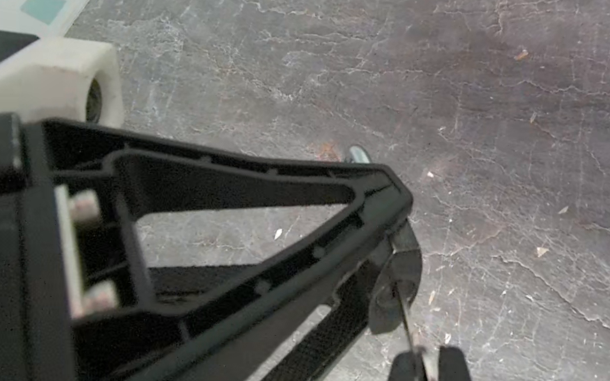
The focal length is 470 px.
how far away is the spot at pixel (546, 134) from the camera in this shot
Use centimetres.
about 24.6 cm
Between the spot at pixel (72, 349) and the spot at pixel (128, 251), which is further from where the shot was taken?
the spot at pixel (128, 251)
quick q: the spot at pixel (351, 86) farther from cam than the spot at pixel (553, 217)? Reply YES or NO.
YES
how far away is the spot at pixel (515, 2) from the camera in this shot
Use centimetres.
about 26.8 cm
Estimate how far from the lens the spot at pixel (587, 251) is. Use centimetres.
about 22.6 cm
